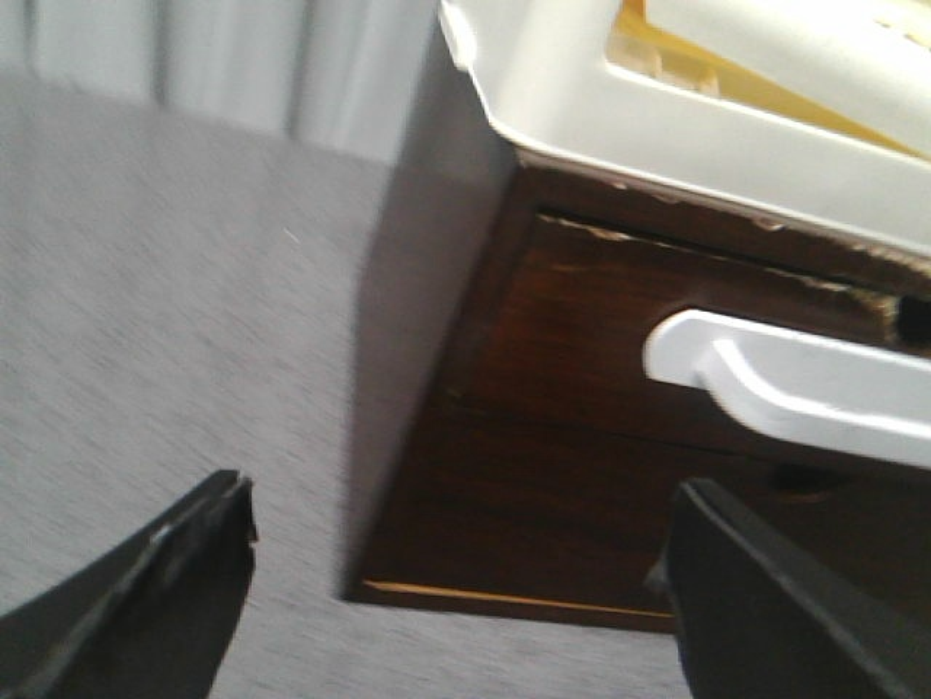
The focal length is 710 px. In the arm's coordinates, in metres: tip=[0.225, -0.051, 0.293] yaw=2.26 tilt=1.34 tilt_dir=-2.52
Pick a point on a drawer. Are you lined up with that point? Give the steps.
Drawer: pixel (557, 360)
Where the gripper would land, going straight down: below the image
Error right in the image ≈ 0.047 m
Error up in the image ≈ 0.117 m
Image right, in the arm's axes = (cos(yaw), sin(yaw)) = (cos(2.26), sin(2.26)) = (-0.636, 0.772)
Image up, in the arm's axes = (-sin(yaw), cos(yaw)) = (-0.772, -0.636)
Move = error right * image right + error up * image up = 0.047 * (-0.636, 0.772) + 0.117 * (-0.772, -0.636) = (-0.120, -0.038) m
Target = tip + move = (0.225, -0.051) + (-0.120, -0.038) = (0.105, -0.089) m
Length of the move = sqrt((-0.120)^2 + (-0.038)^2) = 0.126 m
Lined up (within 0.02 m)? 0.126 >= 0.02, so no
